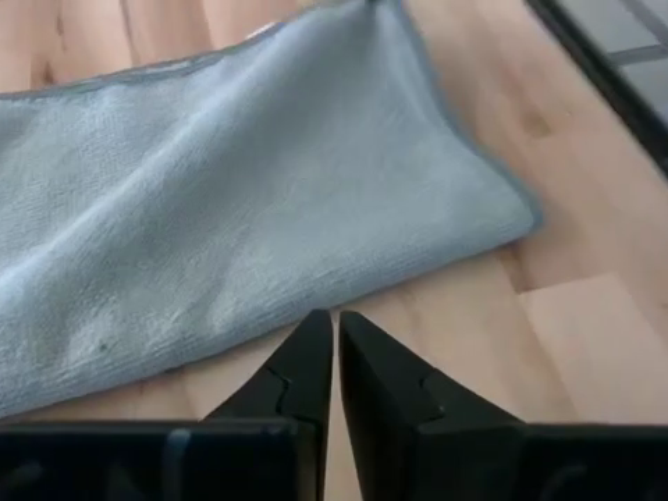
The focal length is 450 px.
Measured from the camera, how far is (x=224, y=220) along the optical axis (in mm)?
177

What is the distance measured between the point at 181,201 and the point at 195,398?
0.076 meters

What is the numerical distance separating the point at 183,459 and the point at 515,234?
16.5cm

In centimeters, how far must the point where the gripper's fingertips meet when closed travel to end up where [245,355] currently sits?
5.5

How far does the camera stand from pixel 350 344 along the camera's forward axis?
8.5 cm

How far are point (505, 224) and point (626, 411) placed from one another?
74mm

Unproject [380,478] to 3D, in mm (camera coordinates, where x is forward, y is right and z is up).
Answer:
(71, 7, -36)

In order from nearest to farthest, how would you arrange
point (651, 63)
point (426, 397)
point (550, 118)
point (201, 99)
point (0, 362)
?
point (426, 397) < point (0, 362) < point (201, 99) < point (550, 118) < point (651, 63)

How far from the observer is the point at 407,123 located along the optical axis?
208mm

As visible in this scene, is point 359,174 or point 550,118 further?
point 550,118

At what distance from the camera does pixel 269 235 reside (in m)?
0.175

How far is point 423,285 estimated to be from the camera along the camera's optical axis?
0.173 meters

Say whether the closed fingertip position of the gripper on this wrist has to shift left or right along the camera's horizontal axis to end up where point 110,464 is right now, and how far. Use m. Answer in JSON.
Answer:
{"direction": "left", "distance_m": 0.019}

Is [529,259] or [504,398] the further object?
[529,259]

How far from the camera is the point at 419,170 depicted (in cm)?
19.1

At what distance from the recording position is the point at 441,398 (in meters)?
0.065

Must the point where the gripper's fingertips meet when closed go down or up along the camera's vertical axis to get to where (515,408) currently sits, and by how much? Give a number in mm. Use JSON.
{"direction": "down", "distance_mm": 33}

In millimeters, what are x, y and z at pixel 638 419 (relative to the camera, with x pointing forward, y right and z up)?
(157, 101, -57)

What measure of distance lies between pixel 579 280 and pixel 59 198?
209 mm

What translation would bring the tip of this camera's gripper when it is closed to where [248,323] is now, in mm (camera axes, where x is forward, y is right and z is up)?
(46, -32, -6)

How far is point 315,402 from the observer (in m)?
0.062

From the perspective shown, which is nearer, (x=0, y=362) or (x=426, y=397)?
(x=426, y=397)

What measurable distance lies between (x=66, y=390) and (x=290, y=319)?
0.076m

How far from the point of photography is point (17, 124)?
0.188m

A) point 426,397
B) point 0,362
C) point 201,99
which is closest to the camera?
point 426,397

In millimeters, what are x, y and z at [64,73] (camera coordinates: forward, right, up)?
(209, -131, 87)

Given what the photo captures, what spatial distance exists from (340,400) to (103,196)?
12.0 cm
